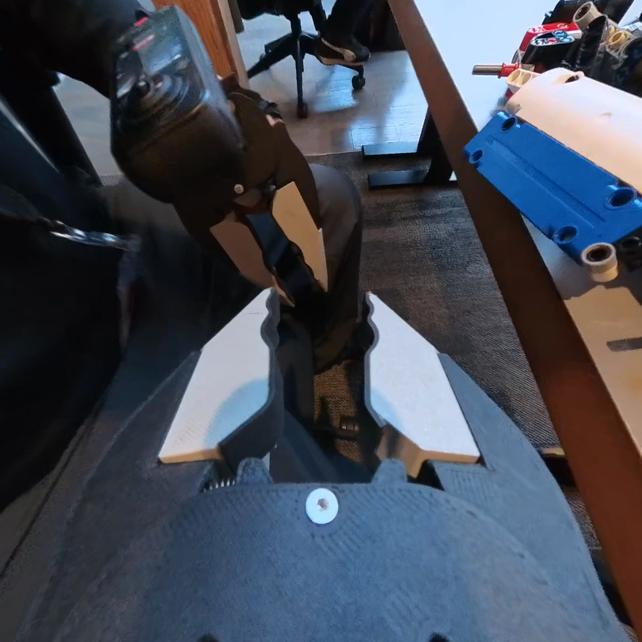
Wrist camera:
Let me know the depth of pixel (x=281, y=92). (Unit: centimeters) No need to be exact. 154cm
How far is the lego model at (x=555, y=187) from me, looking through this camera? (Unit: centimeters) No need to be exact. 10cm
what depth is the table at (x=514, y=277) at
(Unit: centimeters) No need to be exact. 14cm
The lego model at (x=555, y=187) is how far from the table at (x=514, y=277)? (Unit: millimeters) 44mm
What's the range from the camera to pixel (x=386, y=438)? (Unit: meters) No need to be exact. 0.07m
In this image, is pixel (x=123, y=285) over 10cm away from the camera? yes
